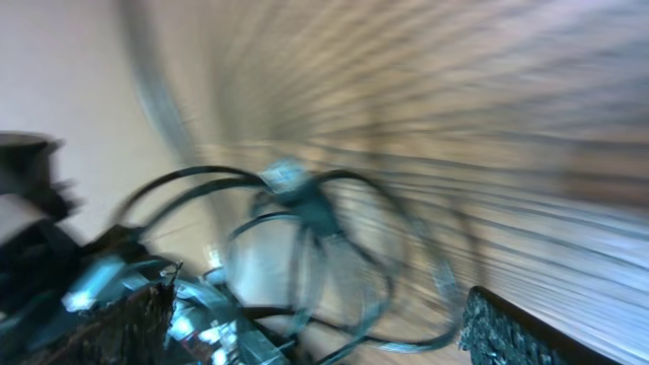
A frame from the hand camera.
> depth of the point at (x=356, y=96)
Approximately 158 millimetres
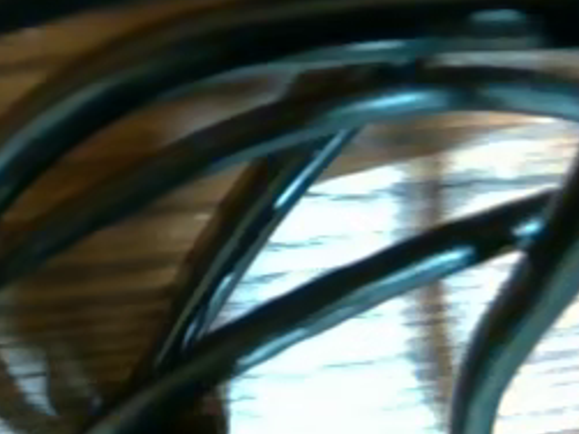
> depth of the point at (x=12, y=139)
Approximately 64 millimetres
